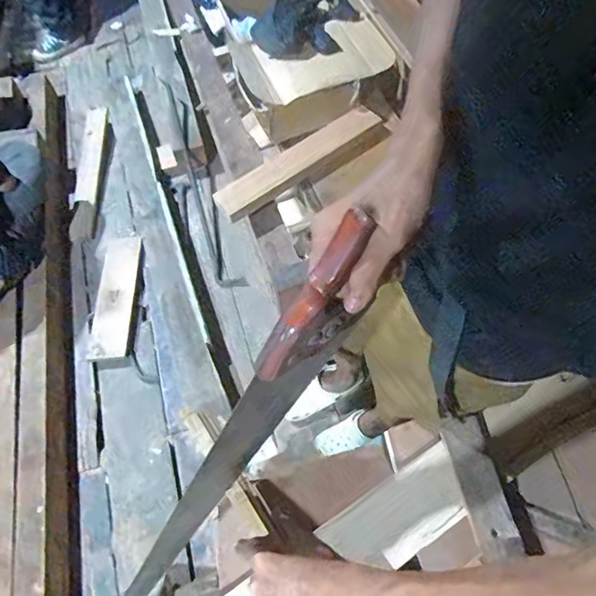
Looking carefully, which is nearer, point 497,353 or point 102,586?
point 497,353

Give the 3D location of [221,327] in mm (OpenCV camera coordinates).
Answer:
(-241, 94, 1426)

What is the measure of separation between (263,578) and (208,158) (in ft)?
5.28

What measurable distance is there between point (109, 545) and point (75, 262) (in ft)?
2.99

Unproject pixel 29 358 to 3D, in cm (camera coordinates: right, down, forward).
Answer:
(-79.3, 17.9, 134.3)

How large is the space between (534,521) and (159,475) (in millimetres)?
1009

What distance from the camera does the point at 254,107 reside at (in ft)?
3.65

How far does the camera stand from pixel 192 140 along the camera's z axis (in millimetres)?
1777

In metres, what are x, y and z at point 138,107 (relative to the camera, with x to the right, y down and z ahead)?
(-0.677, -0.810, 1.930)

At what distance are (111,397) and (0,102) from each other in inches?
51.14

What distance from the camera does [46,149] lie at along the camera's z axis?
5.413ft

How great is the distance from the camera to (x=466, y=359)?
44.1 cm

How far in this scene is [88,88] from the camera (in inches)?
80.25

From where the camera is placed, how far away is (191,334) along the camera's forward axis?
4.790 feet

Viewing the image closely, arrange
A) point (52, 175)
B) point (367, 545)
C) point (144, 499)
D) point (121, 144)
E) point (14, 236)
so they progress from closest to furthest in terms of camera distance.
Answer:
point (367, 545)
point (144, 499)
point (14, 236)
point (52, 175)
point (121, 144)

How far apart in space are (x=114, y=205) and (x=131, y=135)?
35.1cm

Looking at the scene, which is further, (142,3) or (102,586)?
(142,3)

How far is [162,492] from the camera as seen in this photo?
1255 mm

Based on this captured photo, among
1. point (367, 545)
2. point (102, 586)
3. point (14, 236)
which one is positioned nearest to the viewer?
point (367, 545)

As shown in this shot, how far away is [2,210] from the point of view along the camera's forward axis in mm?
1325

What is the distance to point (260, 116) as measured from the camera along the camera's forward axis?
43.85 inches

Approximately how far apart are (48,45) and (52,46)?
20 millimetres

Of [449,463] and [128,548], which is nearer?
[449,463]
